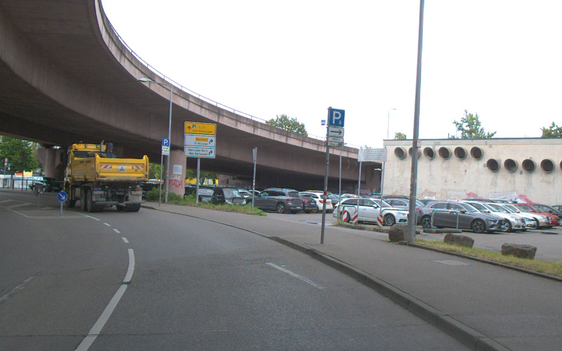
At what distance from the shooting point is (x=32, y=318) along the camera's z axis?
282 inches

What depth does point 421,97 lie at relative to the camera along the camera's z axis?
15.6 metres

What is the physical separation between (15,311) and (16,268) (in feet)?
14.4

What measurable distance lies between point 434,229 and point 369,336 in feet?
74.5

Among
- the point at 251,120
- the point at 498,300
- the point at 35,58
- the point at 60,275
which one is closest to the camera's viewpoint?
the point at 498,300

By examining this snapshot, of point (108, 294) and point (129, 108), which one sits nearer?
point (108, 294)

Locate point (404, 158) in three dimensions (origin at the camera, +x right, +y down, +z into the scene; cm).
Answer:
(1192, -159, 5825)

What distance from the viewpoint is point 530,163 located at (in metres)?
62.6

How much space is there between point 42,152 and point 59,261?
5770cm

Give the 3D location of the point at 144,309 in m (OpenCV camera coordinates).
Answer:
(-1.75, 1.63, 7.72)

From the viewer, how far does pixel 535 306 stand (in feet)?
24.0

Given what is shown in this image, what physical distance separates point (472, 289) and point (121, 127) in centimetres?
4148

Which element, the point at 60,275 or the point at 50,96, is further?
the point at 50,96

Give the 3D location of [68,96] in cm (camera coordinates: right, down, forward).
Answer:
(-1351, -483, 3886)

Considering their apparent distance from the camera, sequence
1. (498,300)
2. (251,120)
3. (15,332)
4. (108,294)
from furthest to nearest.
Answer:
(251,120)
(108,294)
(498,300)
(15,332)

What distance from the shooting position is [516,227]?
3088 cm

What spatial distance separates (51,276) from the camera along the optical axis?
1063 cm

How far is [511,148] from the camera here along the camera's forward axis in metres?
52.4

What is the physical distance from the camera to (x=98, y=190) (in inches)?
1135

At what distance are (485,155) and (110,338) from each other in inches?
2026

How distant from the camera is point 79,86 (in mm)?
40451

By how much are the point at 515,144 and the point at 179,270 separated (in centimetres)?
4674

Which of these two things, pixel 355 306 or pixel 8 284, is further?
pixel 8 284
